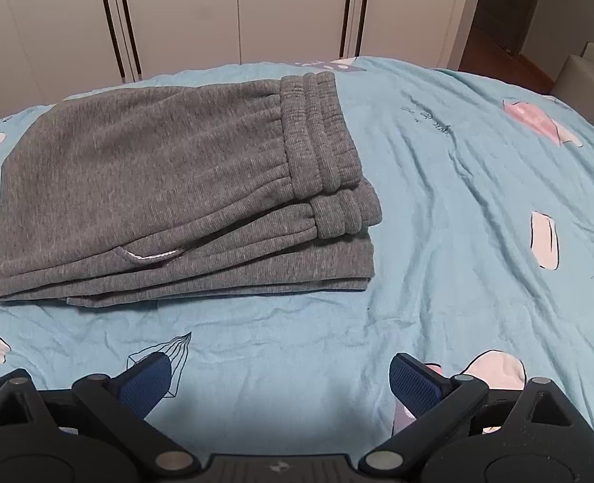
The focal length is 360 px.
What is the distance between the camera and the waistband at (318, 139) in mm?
It's roughly 282 mm from the lens.
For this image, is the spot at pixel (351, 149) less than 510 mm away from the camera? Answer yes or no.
Yes
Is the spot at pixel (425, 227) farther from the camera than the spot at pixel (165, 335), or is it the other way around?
The spot at pixel (425, 227) sits farther back.
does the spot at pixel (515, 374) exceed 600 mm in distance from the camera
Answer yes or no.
No
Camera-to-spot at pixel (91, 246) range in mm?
Roughly 252 mm.
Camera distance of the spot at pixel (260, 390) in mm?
The spot at pixel (260, 390) sits about 253 mm away.
